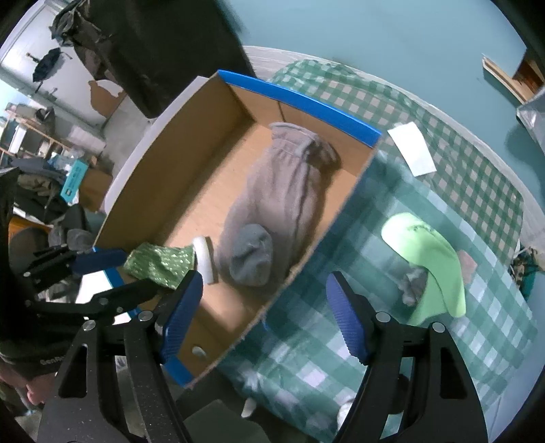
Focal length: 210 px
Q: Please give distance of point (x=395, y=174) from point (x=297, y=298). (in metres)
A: 0.208
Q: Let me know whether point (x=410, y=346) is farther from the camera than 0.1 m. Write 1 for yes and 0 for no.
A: 0
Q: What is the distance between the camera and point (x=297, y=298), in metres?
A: 0.246
